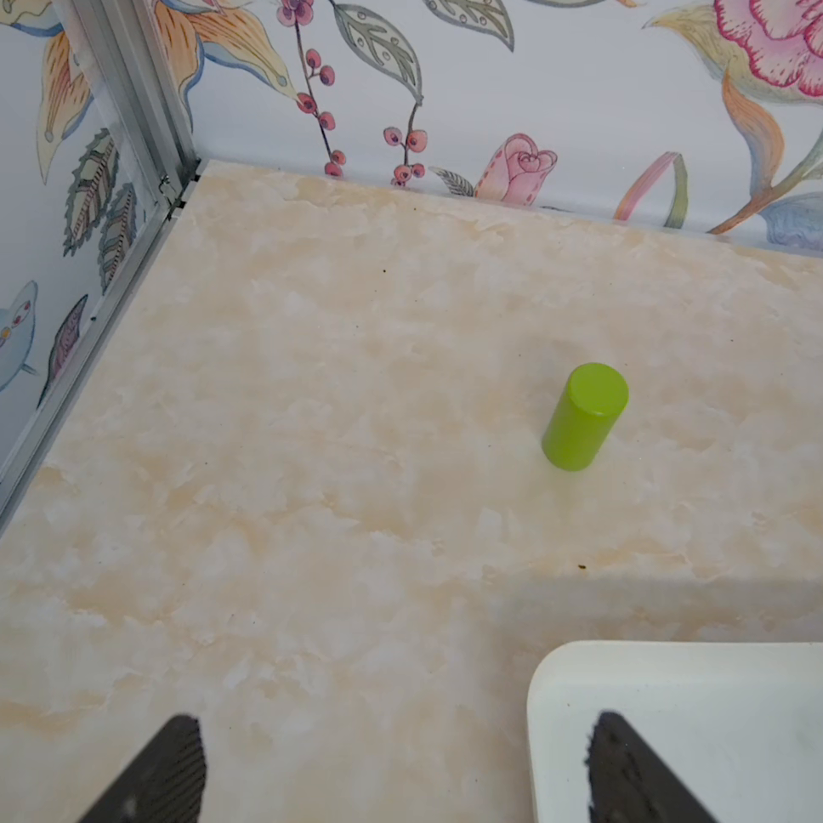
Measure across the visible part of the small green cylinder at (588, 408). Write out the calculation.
Actual size: about 5.9 cm
Endpoints: (559, 467), (609, 366)
Size in pixels = sqrt((609 - 559)^2 + (467 - 366)^2) = 113 px
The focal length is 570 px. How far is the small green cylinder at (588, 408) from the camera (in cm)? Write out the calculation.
Depth = focal length * actual size / size in pixels = 570 * 5.9 / 113 = 29.8 cm
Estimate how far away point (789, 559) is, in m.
0.296
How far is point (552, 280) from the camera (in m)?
0.387
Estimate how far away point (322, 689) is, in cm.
26.5
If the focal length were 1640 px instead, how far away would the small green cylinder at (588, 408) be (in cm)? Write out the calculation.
Depth = focal length * actual size / size in pixels = 1640 * 5.9 / 113 = 85.6 cm
